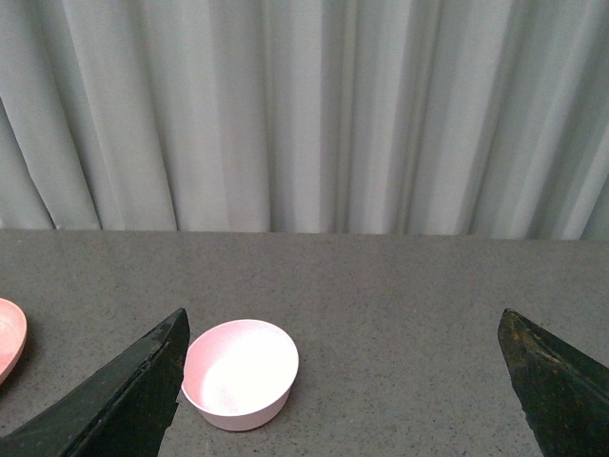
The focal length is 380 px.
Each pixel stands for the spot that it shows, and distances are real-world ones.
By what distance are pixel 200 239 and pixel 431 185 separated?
43.1 cm

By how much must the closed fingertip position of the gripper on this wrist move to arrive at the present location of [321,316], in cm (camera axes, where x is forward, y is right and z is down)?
(41.6, 1.4, 9.1)

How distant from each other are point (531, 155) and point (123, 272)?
2.284 ft

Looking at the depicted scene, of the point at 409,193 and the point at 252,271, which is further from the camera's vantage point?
the point at 409,193

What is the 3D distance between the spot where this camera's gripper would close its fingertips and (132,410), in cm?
5.1

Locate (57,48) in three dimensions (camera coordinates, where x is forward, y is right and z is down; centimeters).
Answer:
(55.5, -36.6, -27.4)

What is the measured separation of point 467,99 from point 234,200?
420 millimetres

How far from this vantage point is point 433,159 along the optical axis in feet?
2.194

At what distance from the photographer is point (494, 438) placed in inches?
14.51

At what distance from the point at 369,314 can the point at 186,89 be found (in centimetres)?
43.1

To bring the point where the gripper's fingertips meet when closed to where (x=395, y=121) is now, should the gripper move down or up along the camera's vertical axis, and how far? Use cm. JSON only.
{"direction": "up", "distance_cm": 20.3}

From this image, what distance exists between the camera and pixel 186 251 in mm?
646

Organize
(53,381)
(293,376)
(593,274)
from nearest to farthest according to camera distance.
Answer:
(293,376), (53,381), (593,274)

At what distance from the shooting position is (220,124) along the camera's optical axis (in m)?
0.599

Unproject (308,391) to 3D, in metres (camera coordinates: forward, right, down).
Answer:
(0.414, 0.004, 0.174)

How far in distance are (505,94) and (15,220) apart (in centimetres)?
89.6

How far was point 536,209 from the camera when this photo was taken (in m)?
0.697

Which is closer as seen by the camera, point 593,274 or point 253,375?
point 253,375

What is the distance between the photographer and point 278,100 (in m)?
0.610

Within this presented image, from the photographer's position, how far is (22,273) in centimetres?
59.4

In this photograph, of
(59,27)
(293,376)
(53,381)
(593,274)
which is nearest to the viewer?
(293,376)

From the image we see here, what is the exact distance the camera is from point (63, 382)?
1.381 ft

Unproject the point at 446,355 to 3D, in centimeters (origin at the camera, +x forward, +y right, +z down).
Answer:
(45.6, 17.1, 14.8)

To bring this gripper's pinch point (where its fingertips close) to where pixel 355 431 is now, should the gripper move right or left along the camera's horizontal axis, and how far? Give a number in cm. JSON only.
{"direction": "right", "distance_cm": 4.2}

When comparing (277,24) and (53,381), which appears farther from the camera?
(277,24)

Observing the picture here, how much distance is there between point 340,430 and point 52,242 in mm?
595

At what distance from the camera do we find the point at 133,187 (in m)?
0.643
